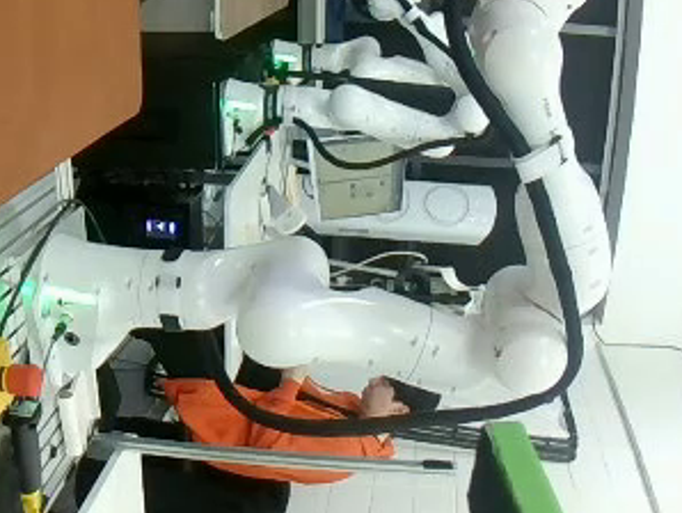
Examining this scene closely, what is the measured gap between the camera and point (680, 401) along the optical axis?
400.9 cm

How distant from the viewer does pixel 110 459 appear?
133.1 centimetres

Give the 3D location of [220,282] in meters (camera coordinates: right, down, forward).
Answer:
(-0.156, 0.035, 1.073)

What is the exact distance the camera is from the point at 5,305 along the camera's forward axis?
991 millimetres

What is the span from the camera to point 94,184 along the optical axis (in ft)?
7.839

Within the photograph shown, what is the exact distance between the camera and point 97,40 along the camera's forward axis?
1.012 meters

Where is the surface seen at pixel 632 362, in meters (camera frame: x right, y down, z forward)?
(1.624, 0.593, 4.400)

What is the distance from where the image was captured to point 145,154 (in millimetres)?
2159

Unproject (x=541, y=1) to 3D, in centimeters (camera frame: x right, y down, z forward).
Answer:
(22.8, -27.9, 87.7)

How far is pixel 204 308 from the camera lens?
1076mm

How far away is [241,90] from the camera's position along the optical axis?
2.173 metres

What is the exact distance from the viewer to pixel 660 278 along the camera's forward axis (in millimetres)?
4523
